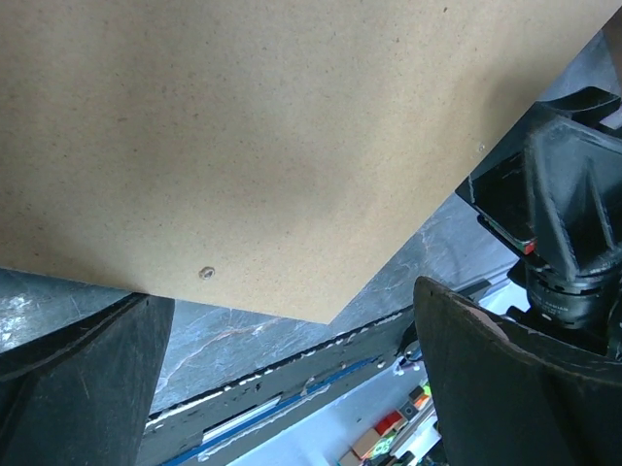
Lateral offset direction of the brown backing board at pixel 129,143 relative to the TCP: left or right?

left

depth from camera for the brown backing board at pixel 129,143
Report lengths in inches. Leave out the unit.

3.7

